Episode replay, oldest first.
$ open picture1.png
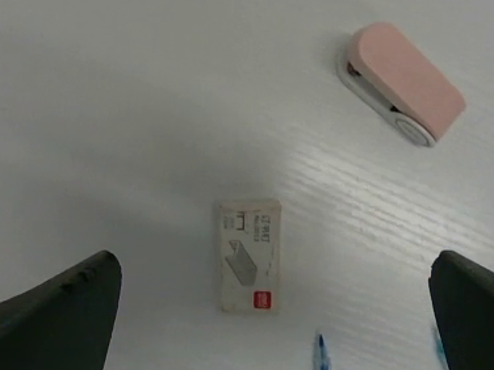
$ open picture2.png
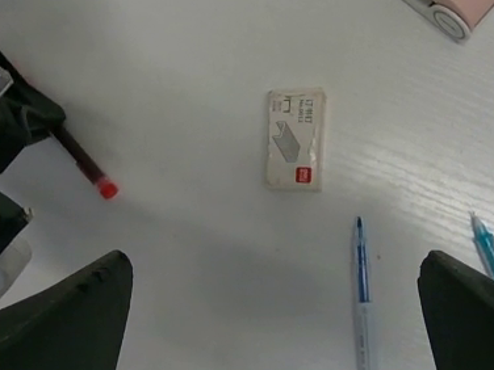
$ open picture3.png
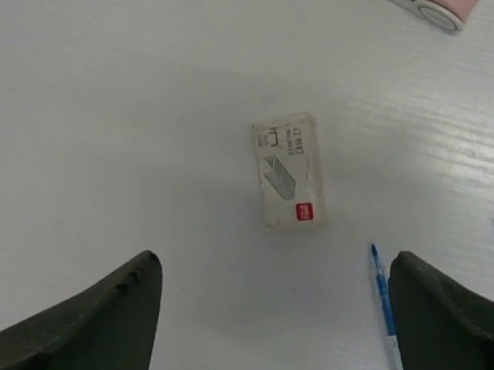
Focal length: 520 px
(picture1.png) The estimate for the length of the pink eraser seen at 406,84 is 62 mm.
